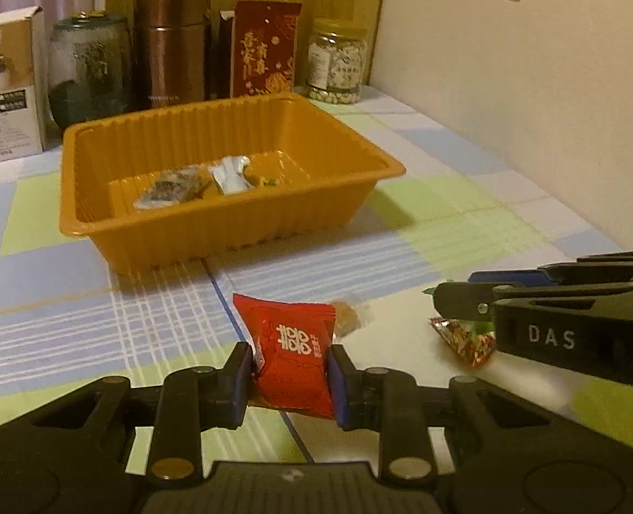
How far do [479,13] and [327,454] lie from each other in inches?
24.84

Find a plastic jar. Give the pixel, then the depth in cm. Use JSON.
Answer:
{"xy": [336, 62], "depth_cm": 61.1}

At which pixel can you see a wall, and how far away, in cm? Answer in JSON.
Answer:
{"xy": [547, 89], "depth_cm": 46.5}

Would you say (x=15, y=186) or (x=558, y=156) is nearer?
(x=15, y=186)

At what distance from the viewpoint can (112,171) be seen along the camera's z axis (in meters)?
0.386

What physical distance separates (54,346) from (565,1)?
2.190 feet

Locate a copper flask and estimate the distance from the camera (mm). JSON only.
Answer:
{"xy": [170, 51], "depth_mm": 473}

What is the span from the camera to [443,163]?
524mm

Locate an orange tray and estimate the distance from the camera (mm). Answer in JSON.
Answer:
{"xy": [107, 230], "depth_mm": 231}

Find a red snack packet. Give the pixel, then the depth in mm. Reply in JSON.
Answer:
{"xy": [292, 355], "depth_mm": 145}

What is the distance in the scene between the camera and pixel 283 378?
13.9 cm

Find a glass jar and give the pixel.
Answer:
(88, 68)

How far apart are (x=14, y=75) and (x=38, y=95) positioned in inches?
1.75

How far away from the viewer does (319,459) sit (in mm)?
200

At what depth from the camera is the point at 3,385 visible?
190 millimetres

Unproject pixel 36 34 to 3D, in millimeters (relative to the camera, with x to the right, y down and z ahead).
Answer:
(-334, -271, 349)

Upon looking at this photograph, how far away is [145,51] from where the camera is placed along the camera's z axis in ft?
1.532

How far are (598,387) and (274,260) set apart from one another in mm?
285

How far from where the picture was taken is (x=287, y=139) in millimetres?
467

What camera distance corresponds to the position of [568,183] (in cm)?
48.0

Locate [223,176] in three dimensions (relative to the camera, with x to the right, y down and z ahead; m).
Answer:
(-0.087, -0.076, 0.372)

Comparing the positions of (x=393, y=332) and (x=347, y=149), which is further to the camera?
(x=347, y=149)

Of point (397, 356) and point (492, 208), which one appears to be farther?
point (492, 208)
